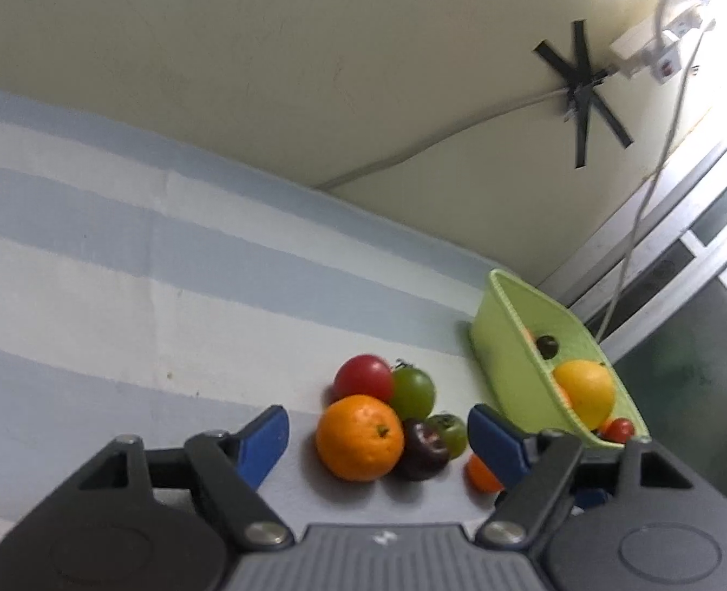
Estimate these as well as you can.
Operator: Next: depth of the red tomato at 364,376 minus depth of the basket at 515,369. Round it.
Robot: Just about -8 cm.
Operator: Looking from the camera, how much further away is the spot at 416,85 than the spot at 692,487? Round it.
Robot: I'd say 27 cm.
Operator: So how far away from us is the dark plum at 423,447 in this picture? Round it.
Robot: Estimated at 17 cm.
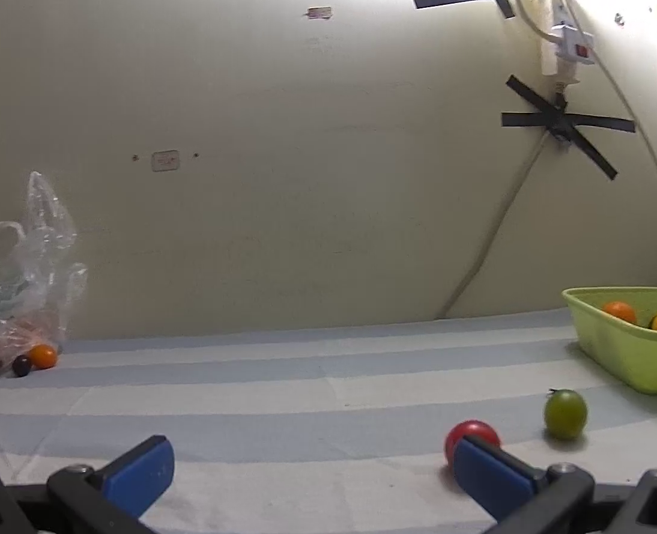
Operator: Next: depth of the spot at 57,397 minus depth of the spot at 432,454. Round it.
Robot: Just about 10 cm.
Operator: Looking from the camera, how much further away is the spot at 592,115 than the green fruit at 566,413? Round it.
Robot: I'd say 30 cm.
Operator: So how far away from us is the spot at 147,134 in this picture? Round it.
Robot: Estimated at 50 cm.
